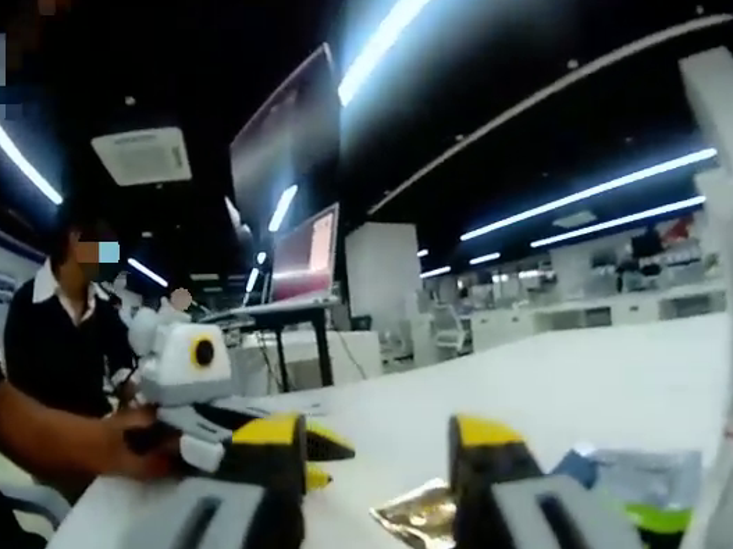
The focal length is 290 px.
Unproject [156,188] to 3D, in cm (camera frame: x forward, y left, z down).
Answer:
(284.7, 261.4, -111.2)

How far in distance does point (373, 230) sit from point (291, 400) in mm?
4676

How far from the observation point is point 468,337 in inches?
125.52

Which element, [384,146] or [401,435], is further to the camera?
[384,146]

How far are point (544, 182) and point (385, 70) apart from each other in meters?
3.128

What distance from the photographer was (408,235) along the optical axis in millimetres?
5227

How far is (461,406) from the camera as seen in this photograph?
1.130 ft

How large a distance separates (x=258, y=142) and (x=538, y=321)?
256.0 centimetres

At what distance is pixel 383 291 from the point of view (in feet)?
15.655

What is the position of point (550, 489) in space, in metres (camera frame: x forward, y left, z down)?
(0.056, -0.054, 0.063)

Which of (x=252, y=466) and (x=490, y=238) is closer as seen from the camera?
(x=252, y=466)

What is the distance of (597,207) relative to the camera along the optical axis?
12.214ft

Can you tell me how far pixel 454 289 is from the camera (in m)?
5.404

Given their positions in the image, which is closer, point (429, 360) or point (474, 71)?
point (474, 71)

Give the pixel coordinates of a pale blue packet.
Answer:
(634, 474)

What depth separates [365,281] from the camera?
15.549ft

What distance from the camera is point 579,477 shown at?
0.122 metres

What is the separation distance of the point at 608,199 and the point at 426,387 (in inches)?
203.49
